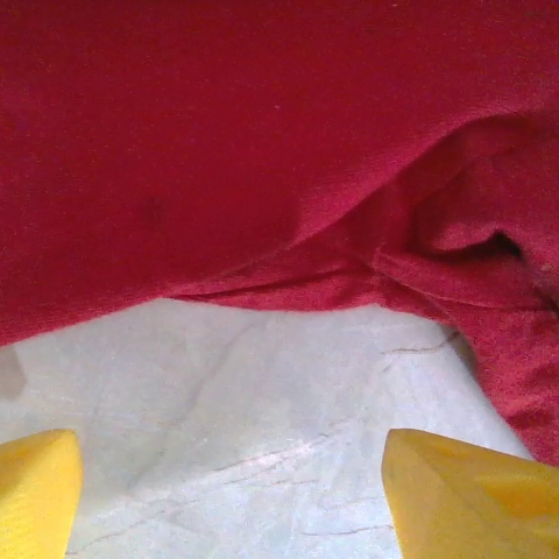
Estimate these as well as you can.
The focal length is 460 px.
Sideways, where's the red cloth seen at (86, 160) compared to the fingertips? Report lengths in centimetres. 3.0 cm left
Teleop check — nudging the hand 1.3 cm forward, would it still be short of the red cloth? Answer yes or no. yes
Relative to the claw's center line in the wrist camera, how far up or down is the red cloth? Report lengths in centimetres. 5.4 cm up
